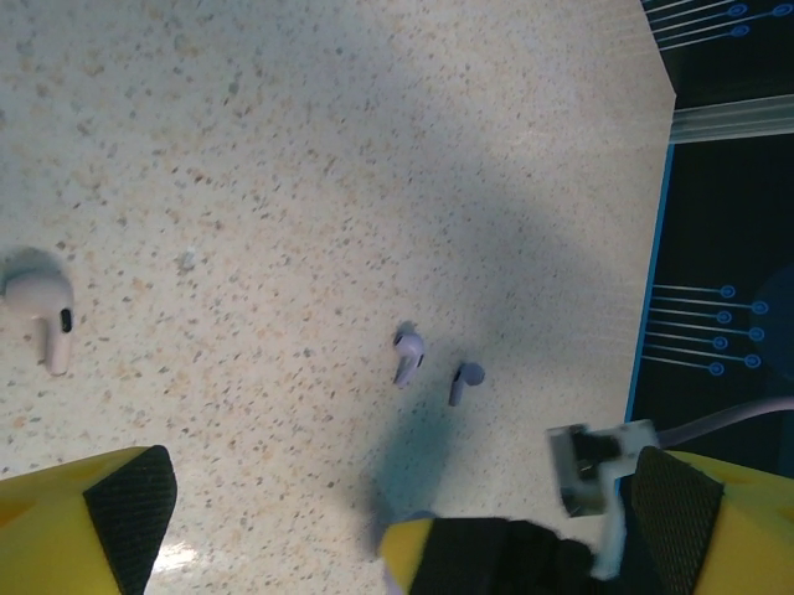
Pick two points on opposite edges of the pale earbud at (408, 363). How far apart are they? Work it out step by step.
Actual size: about 2.9 cm
Endpoints: (408, 334), (408, 382)
Size in the image = 382 - 334 = 48 px
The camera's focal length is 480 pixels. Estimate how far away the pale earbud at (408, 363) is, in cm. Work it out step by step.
Distance from the camera = focal length * actual size / size in the image = 480 * 2.9 / 48 = 29.0 cm
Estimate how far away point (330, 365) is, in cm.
24.2
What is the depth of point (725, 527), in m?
0.071
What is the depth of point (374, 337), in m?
0.264
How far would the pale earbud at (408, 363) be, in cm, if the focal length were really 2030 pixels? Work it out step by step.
Distance from the camera = focal length * actual size / size in the image = 2030 * 2.9 / 48 = 122.6 cm
